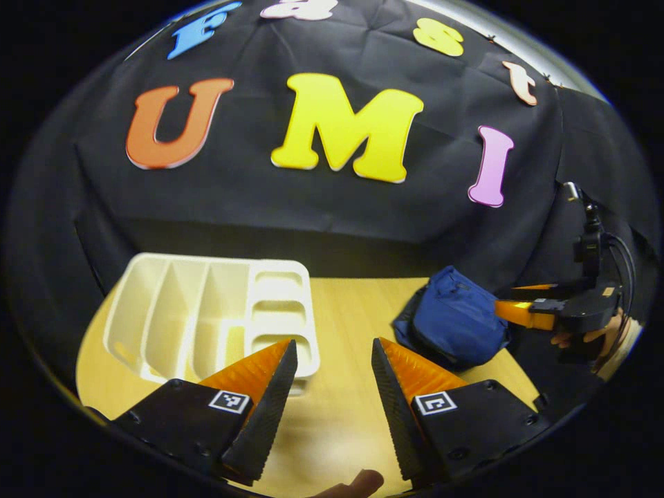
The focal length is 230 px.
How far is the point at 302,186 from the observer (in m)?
0.46

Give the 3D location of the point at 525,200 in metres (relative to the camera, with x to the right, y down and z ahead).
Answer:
(0.698, -0.207, 0.545)

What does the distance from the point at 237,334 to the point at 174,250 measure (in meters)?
0.31

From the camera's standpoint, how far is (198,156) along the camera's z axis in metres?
0.38

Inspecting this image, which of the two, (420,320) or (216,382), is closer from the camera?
(216,382)

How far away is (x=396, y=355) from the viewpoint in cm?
11.3

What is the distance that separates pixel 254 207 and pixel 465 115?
23.88 inches

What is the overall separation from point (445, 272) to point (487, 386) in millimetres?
504

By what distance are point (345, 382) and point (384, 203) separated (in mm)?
445

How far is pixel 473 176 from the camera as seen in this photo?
0.49 meters

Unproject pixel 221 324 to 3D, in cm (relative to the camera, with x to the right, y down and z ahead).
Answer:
(-22.8, 17.4, 38.4)

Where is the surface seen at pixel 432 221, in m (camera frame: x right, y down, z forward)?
(0.275, -0.086, 0.552)

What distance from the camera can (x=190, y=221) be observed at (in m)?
0.45

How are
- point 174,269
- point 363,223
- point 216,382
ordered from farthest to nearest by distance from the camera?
point 363,223, point 174,269, point 216,382

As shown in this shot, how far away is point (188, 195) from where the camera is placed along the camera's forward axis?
41.5cm

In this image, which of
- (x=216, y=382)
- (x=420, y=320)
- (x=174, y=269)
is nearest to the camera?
(x=216, y=382)

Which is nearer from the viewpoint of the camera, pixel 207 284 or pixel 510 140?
pixel 207 284

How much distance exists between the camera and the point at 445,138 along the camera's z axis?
427 mm

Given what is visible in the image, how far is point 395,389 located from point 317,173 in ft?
1.49

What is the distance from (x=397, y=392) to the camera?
0.08 metres

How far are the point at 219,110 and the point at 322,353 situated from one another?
62.4 cm

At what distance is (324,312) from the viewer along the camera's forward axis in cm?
49.9
